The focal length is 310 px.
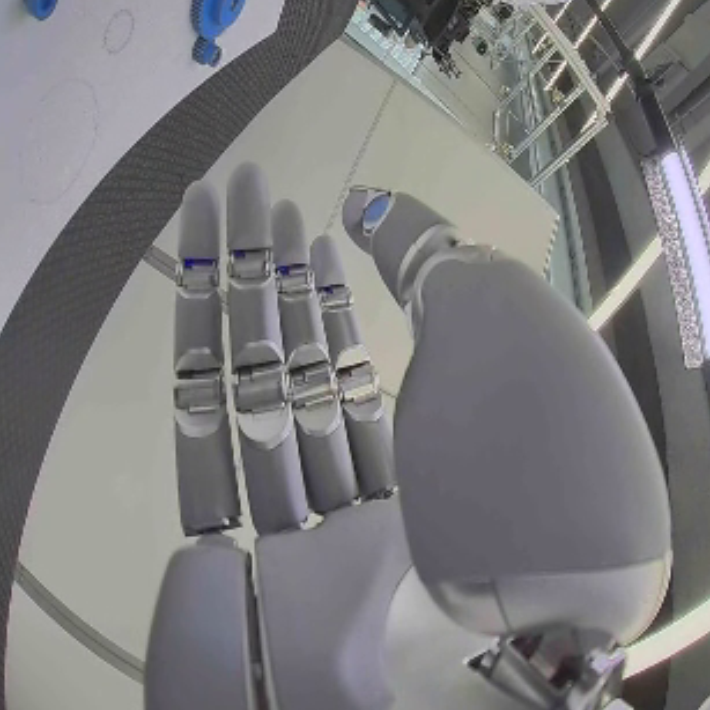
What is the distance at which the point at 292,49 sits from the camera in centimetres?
41.3

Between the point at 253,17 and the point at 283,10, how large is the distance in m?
0.078

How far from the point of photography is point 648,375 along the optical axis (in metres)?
1.581

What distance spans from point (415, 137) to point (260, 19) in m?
1.147

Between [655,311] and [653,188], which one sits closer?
[653,188]

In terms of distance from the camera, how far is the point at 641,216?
1.648m

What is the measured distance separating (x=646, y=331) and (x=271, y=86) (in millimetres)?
2555

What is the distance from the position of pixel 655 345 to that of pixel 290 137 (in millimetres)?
2550

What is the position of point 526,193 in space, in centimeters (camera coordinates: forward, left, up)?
(126.2, -80.8, 61.9)

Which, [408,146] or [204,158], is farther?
[408,146]

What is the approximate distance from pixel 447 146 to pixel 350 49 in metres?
0.577

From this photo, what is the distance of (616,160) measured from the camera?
1889 millimetres

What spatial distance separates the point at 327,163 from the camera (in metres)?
1.289

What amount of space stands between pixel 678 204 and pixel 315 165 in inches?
51.72

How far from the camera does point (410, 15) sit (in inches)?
52.46

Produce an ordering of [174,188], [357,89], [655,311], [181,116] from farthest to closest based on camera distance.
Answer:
[655,311], [357,89], [174,188], [181,116]

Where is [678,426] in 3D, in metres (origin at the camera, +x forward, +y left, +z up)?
(1.339, -2.098, -0.467)

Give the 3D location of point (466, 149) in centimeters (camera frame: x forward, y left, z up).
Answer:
(123.2, -48.6, 75.0)

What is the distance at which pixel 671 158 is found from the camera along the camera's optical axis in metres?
0.360

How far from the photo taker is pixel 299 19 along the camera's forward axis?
35.7 cm

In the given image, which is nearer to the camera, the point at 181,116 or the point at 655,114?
the point at 181,116

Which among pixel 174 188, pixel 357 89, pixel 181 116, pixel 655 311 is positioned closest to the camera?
pixel 181 116

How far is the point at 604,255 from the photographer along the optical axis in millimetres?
2009
